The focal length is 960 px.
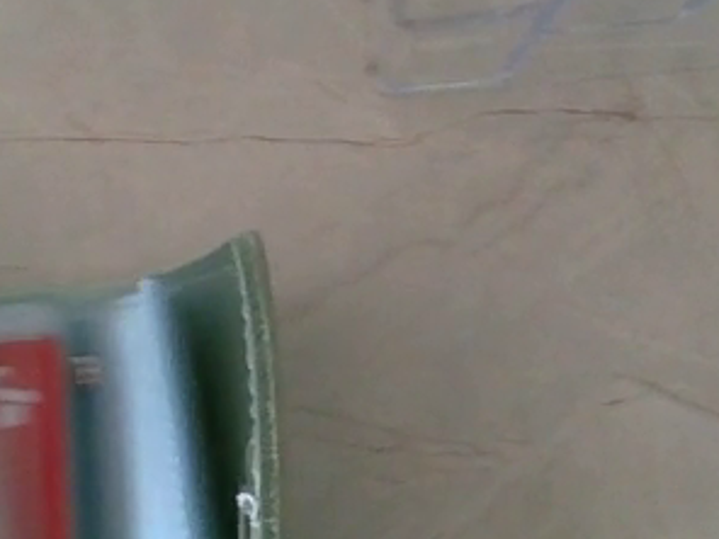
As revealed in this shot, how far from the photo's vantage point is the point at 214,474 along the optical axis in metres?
0.158

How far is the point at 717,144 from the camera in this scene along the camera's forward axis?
167 millimetres

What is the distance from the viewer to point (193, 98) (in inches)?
6.93

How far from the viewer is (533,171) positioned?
0.555ft

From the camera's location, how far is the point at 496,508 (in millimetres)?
164

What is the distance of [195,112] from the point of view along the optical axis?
176 mm

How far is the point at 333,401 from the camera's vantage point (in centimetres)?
16.8

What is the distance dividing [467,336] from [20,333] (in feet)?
0.254

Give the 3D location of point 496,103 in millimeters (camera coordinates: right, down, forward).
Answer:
(24, -29, 171)

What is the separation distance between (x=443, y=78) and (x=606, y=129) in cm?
2.9

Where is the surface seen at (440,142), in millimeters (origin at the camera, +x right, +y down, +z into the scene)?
(14, -22, 171)

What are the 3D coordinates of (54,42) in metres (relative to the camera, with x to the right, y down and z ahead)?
(-0.058, -0.043, 0.180)

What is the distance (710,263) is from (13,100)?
0.426 ft

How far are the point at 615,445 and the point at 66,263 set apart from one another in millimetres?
103

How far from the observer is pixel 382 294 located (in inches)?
6.67

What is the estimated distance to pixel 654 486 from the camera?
0.162 metres

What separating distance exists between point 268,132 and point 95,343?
4.9 centimetres
